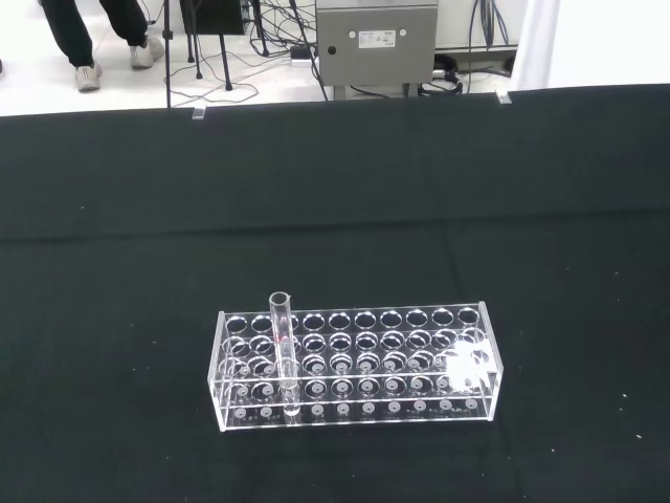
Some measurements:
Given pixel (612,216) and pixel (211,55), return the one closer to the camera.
Pixel (612,216).
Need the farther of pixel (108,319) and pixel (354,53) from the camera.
Pixel (354,53).
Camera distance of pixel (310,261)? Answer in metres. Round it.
0.76 m.
